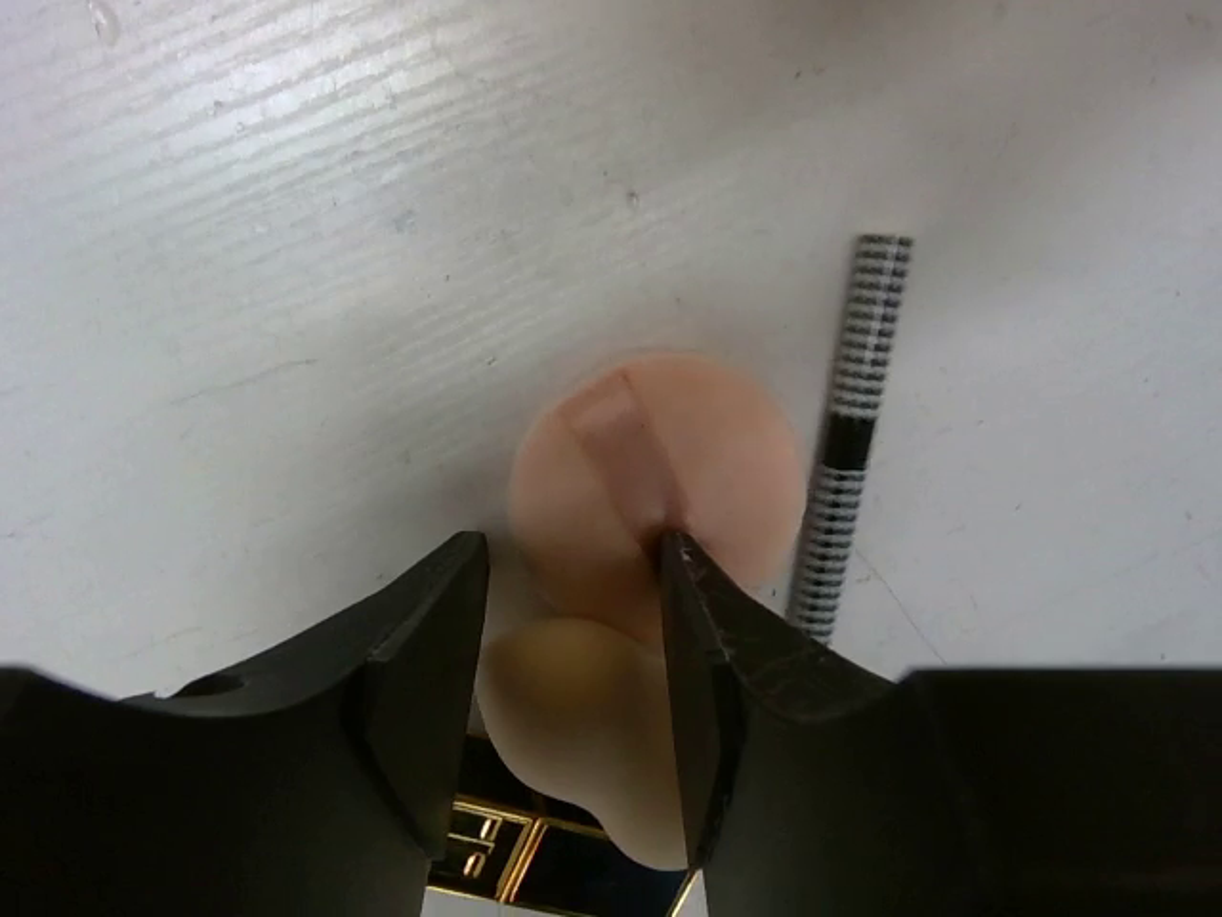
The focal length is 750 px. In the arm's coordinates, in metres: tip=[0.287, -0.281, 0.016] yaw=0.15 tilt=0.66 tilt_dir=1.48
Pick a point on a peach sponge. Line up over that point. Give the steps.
Peach sponge: pixel (573, 717)
Going straight down, the gripper lands at: (569, 550)
Offset right in the picture ≈ -0.002 m
Offset up in the picture ≈ -0.023 m
Picture right, in the arm's axes = (cos(yaw), sin(yaw)) = (cos(0.15), sin(0.15)) = (0.989, 0.149)
Picture up, in the arm's axes = (-sin(yaw), cos(yaw)) = (-0.149, 0.989)
Move = offset right * picture right + offset up * picture up = -0.002 * (0.989, 0.149) + (-0.023) * (-0.149, 0.989) = (0.001, -0.023) m
New position = tip + move = (0.287, -0.281) + (0.001, -0.023) = (0.288, -0.304) m
Distance to move = sqrt(0.001^2 + (-0.023)^2) = 0.023 m
Lined up already (within 0.02 m)? 0.023 >= 0.02, so no
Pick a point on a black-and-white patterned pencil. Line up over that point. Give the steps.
Black-and-white patterned pencil: pixel (850, 430)
Going straight down, the gripper lands at: (569, 550)
Offset right in the picture ≈ 0.059 m
Offset up in the picture ≈ 0.021 m
Picture right, in the arm's axes = (cos(yaw), sin(yaw)) = (cos(0.15), sin(0.15)) = (0.989, 0.149)
Picture up, in the arm's axes = (-sin(yaw), cos(yaw)) = (-0.149, 0.989)
Move = offset right * picture right + offset up * picture up = 0.059 * (0.989, 0.149) + 0.021 * (-0.149, 0.989) = (0.055, 0.030) m
New position = tip + move = (0.287, -0.281) + (0.055, 0.030) = (0.342, -0.251) m
Distance to move = sqrt(0.055^2 + 0.030^2) = 0.063 m
Lined up already (within 0.02 m)? 0.063 >= 0.02, so no
